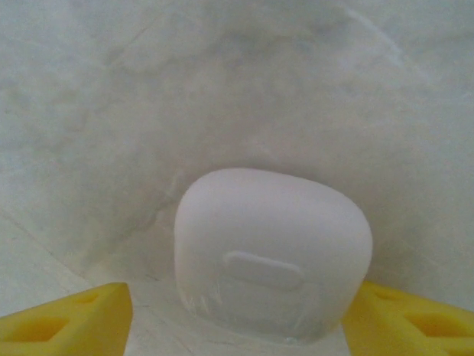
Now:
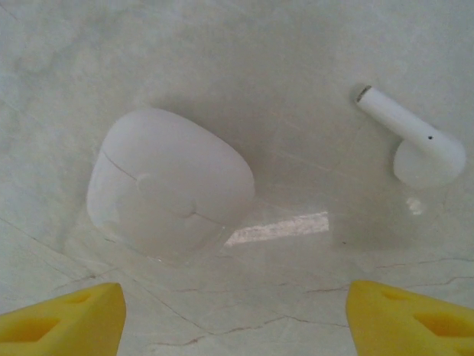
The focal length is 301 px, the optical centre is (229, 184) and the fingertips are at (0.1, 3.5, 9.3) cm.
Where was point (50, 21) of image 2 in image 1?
[182, 19]
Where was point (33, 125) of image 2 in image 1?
[104, 132]
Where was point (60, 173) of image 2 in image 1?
[119, 192]
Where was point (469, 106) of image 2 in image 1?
out of view
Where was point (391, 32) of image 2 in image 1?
out of view
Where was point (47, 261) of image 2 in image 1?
[59, 281]
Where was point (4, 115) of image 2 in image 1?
[69, 109]
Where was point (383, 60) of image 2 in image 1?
out of view
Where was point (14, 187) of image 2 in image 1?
[48, 194]
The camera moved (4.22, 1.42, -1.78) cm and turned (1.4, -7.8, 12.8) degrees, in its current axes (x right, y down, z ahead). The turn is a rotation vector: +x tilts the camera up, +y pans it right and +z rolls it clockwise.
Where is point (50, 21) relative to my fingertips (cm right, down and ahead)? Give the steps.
Match in image 1: (182, 19)
Lens distortion: small
Corrected for the turn = (182, 19) rotated by (-1.4, 7.8, -12.8) degrees = (190, 41)
Disparity in x = 190 - 50 = 140 px
Pixels from centre = 190 - 229 = -39 px
Depth = (focal length * move right - pixels from centre * move ahead) / disparity = (301 * 4.22 - (-39) * (-1.78)) / 140 = (1270.22 - 69.42) / 140 = 1200.8 / 140 = 8.6 cm
Right of the camera = (x - centre x) * depth / focal length = (50 - 229) * 8.6 / 301 = -5.1 cm
Down from the camera = (y - centre y) * depth / focal length = (21 - 184) * 8.6 / 301 = -4.7 cm
From the fingertips = (right, down, depth) - fingertips = (-5.1, -4.7, 8.6) - (0.1, 3.5, 9.3) = (-5.2, -8.2, -0.7) cm
Is that point where the fingertips would close? no
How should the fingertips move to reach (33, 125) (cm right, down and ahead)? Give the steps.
Match in image 1: (104, 132)
Lens distortion: small
Corrected for the turn = (104, 132) rotated by (-1.4, 7.8, -12.8) degrees = (143, 165)
Disparity in x = 143 - 33 = 110 px
Pixels from centre = 143 - 229 = -86 px
Depth = (focal length * move right - pixels from centre * move ahead) / disparity = (301 * 4.22 - (-86) * (-1.78)) / 110 = (1270.22 - 153.08) / 110 = 1117.14 / 110 = 10.2 cm
Right of the camera = (x - centre x) * depth / focal length = (33 - 229) * 10.2 / 301 = -6.6 cm
Down from the camera = (y - centre y) * depth / focal length = (125 - 184) * 10.2 / 301 = -2.0 cm
From the fingertips = (right, down, depth) - fingertips = (-6.6, -2.0, 10.2) - (0.1, 3.5, 9.3) = (-6.7, -5.5, 0.9) cm
Is that point where the fingertips would close? no
